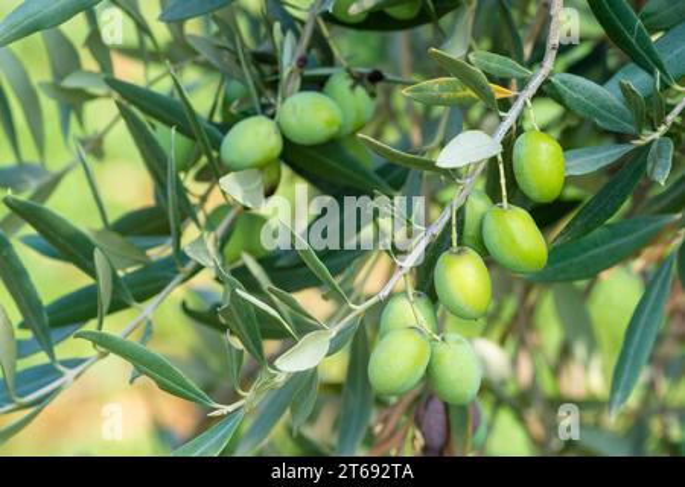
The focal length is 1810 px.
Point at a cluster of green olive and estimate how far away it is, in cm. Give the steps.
Pixel: (466, 283)
Edge pixels: (396, 393), (554, 140)
Size in pixels = √((554 − 396)² + (393 − 140)²) = 298 px
True size ≈ 9.1 cm
Depth = focal length × true size / size in pixels = 1810 × 9.1 / 298 = 55.3 cm
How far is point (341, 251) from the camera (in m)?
0.725
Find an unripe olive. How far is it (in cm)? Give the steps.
Pixel: (539, 166)
Edge pixels: (530, 131), (547, 201)
Size in pixels = √((547 − 530)² + (201 − 131)²) = 72 px
True size ≈ 2.2 cm
Depth = focal length × true size / size in pixels = 1810 × 2.2 / 72 = 55.3 cm
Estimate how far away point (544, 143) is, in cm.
55.2
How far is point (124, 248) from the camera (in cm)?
72.4
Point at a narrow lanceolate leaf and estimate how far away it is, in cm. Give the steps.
Pixel: (641, 335)
Edge pixels: (611, 413), (673, 253)
Size in pixels = √((673 − 611)² + (413 − 253)²) = 172 px
True size ≈ 6.6 cm
Depth = focal length × true size / size in pixels = 1810 × 6.6 / 172 = 69.5 cm
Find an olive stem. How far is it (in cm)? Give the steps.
Pixel: (503, 181)
Edge pixels: (500, 154), (506, 209)
Size in pixels = √((506 − 500)² + (209 − 154)²) = 55 px
True size ≈ 1.7 cm
Depth = focal length × true size / size in pixels = 1810 × 1.7 / 55 = 55.9 cm
